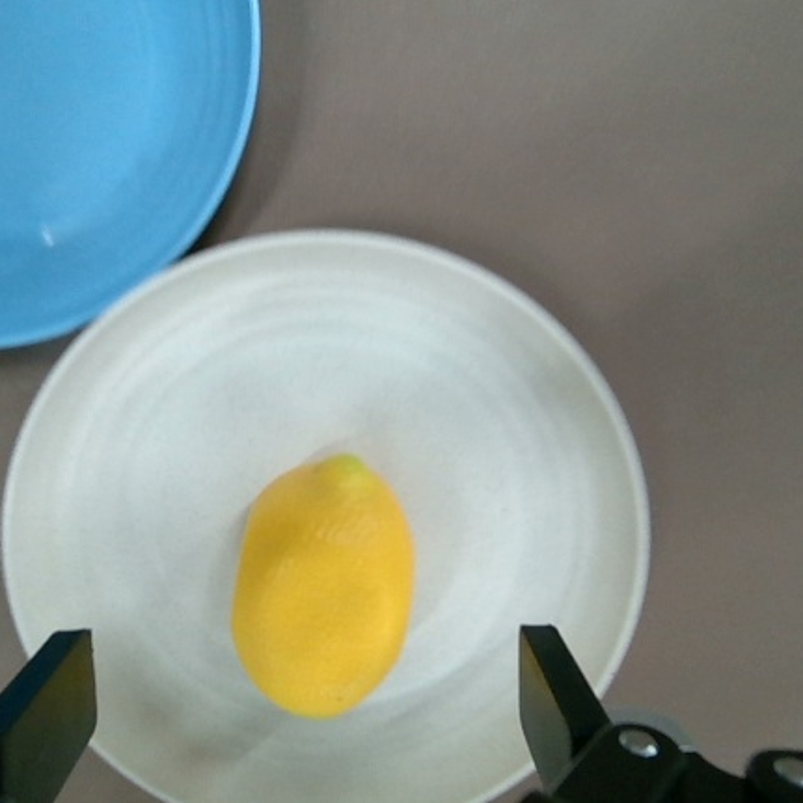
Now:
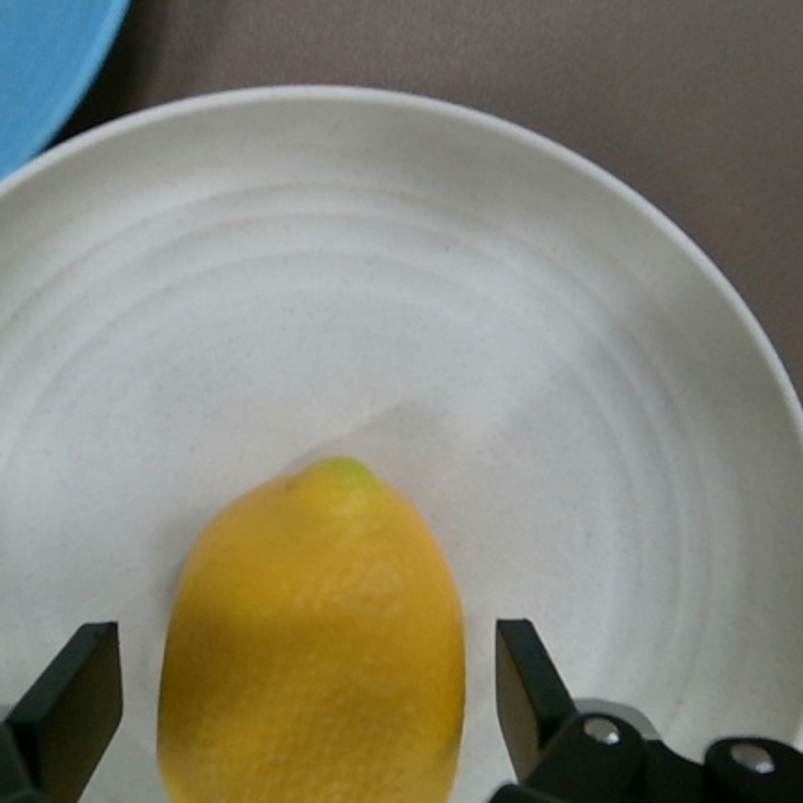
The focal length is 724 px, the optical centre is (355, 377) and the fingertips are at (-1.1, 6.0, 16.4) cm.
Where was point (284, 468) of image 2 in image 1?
[309, 456]
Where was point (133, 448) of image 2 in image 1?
[212, 438]
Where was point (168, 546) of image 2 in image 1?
[231, 503]
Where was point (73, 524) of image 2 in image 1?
[170, 485]
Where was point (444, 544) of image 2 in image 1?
[409, 510]
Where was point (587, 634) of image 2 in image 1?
[501, 575]
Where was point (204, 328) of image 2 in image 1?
[261, 365]
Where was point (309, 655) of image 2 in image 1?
[323, 564]
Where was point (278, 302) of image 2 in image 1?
[311, 351]
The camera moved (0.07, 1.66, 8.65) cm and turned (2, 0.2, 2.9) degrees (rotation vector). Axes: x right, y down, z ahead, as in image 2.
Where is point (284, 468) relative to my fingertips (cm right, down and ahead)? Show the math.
Same point in image 1: (309, 456)
Lens distortion: small, but the point shifts too little to triangulate reliably
Depth ≈ 16.4 cm
Right of the camera = (x − centre x) × depth / focal length = (284 − 355) × 16.4 / 724 = -1.6 cm
Down from the camera = (y − centre y) × depth / focal length = (468 − 377) × 16.4 / 724 = 2.1 cm
Offset = (right, down, depth) − fingertips = (-1.6, 2.1, 16.4) − (-1.1, 6.0, 16.4) = (-0.5, -3.9, 0.0) cm
Is that point where the fingertips would close? no
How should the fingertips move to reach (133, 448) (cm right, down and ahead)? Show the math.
Same point in image 1: (212, 438)
Lens distortion: small
Corrected for the turn = (212, 438) rotated by (-2, -0.2, -2.9) degrees = (213, 471)
Shift in x = 213 − 133 = 80 px
Pixels from centre = 213 − 355 = -142 px
Depth = (focal length × move right − pixels from centre × move ahead) / shift = (724 × 0.07 − (-142) × 8.65) / 80 = (50.68 − (-1228.3)) / 80 = 1278.98 / 80 = 16.0 cm
Right of the camera = (x − centre x) × depth / focal length = (133 − 355) × 16.0 / 724 = -4.9 cm
Down from the camera = (y − centre y) × depth / focal length = (448 − 377) × 16.0 / 724 = 1.6 cm
Offset = (right, down, depth) − fingertips = (-4.9, 1.6, 16.0) − (-1.1, 6.0, 16.4) = (-3.8, -4.4, -0.4) cm
Is that point where the fingertips would close? no
